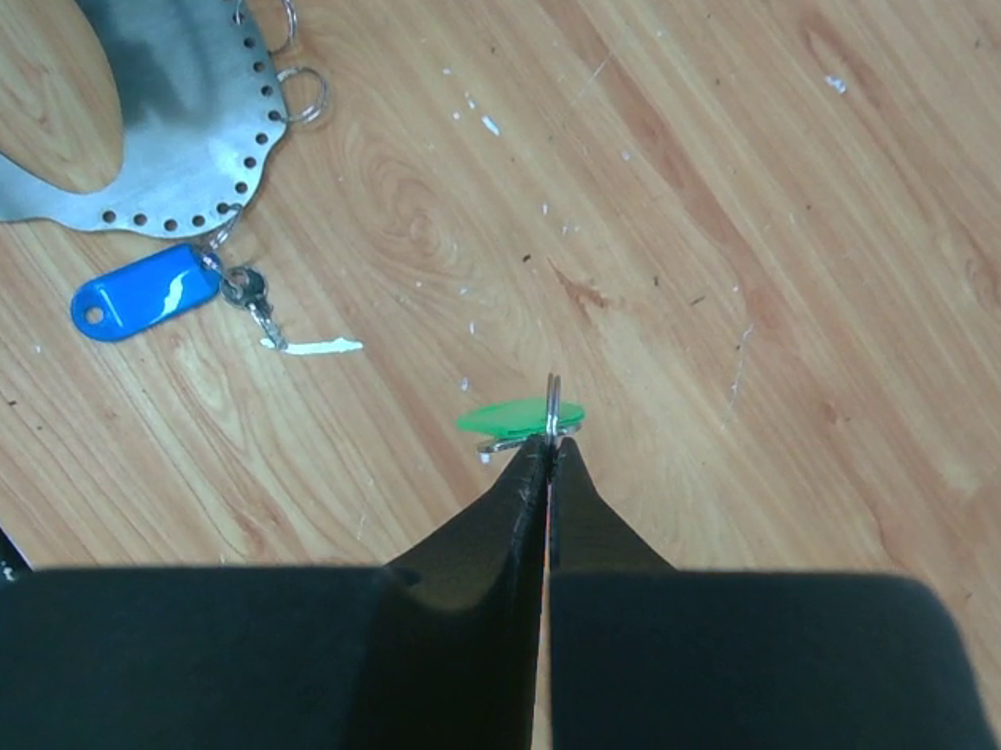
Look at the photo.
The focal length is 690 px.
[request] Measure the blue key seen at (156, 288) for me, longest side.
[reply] roughly 4.5 cm
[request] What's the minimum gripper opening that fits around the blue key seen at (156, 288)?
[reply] roughly 2.2 cm
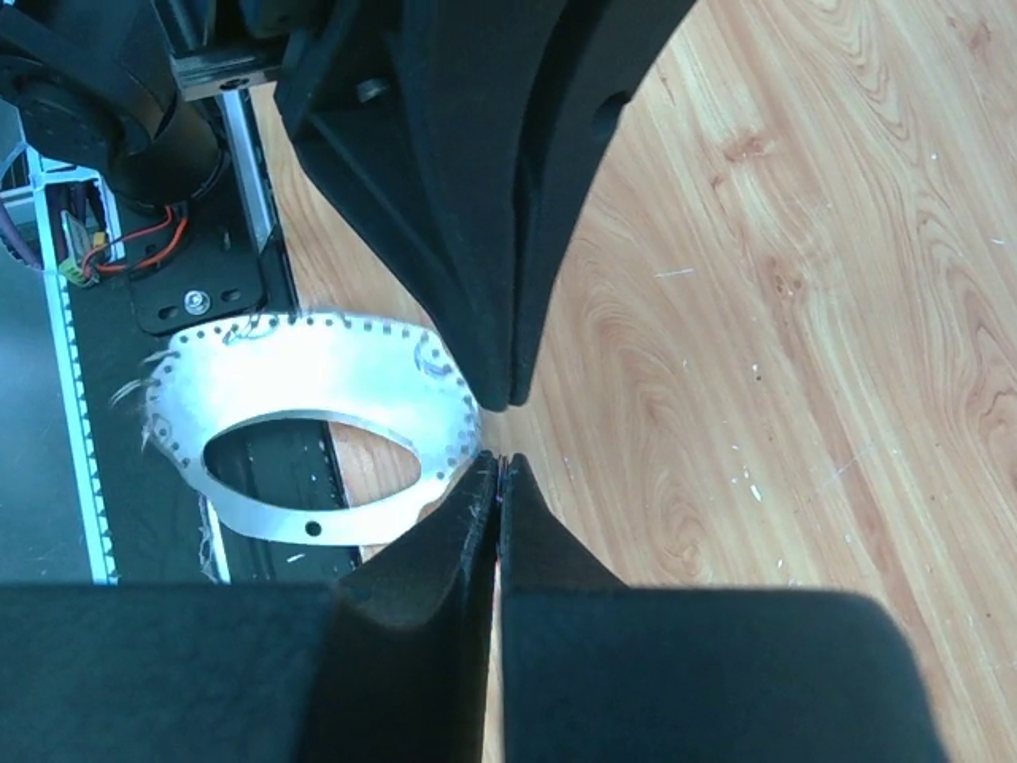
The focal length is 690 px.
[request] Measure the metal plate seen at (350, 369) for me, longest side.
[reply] roughly 17.6 cm
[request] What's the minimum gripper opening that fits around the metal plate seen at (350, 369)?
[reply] roughly 12.2 cm
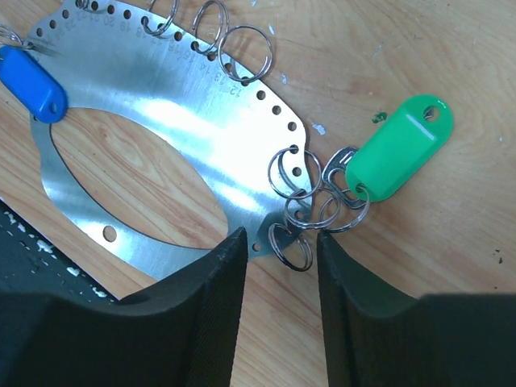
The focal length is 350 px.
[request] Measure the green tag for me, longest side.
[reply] roughly 4.9 cm
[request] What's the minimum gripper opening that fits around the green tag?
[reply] roughly 2.1 cm
